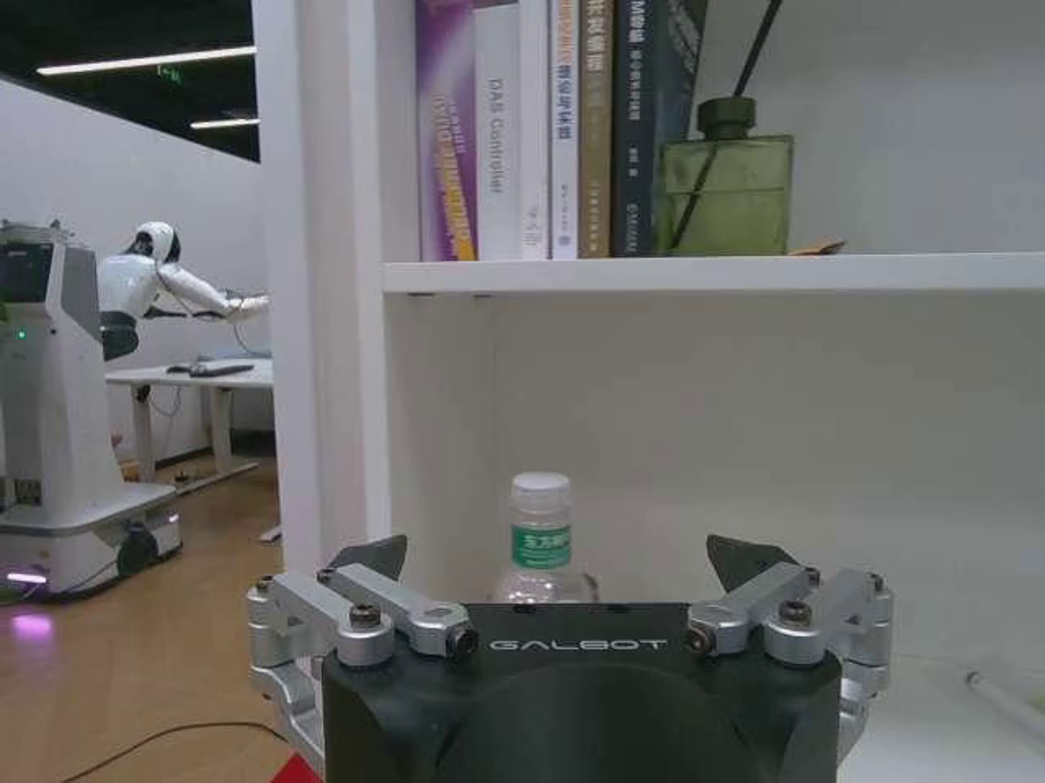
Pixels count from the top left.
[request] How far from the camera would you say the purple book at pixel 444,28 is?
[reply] about 0.434 m
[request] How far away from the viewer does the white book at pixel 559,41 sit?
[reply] about 0.410 m
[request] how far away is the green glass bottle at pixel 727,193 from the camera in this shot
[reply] about 0.457 m
